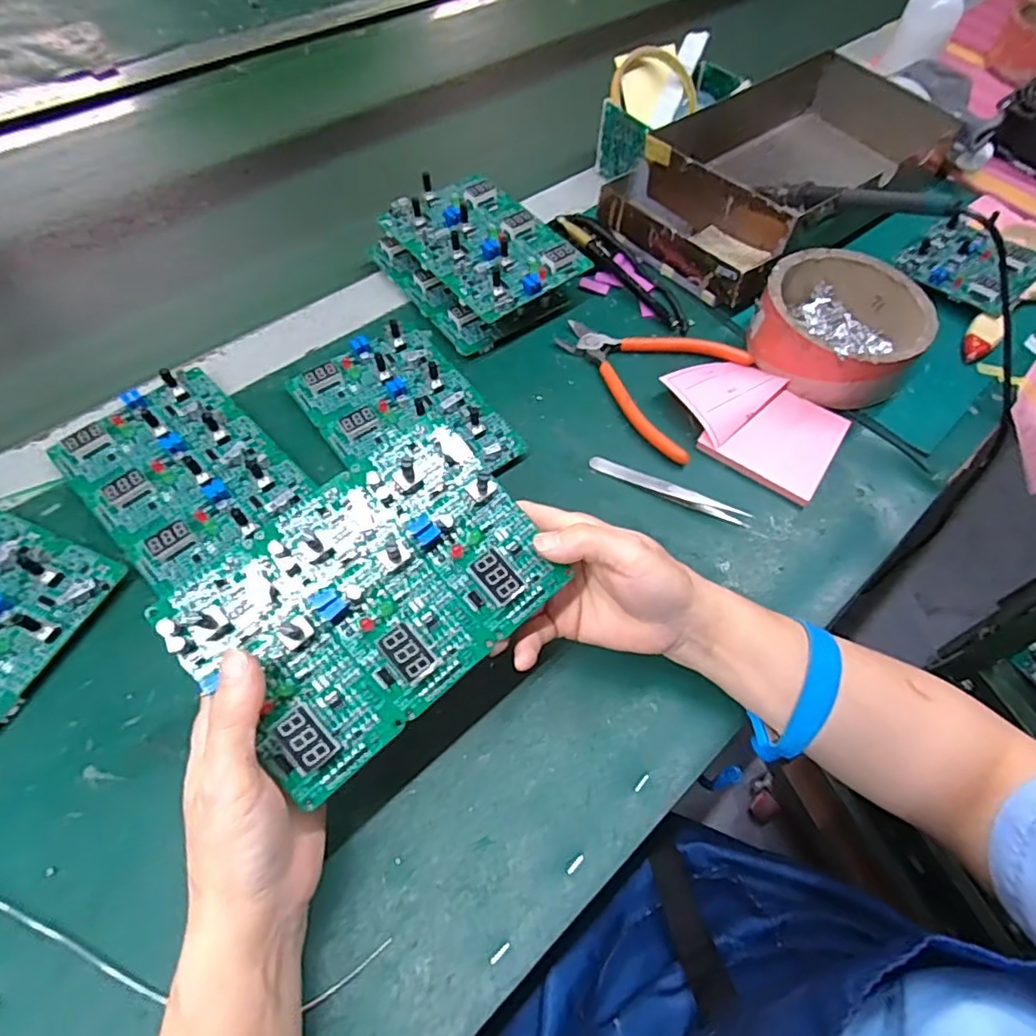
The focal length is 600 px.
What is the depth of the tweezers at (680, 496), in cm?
41.0
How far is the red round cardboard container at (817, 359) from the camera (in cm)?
46.5
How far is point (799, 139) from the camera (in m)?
0.526
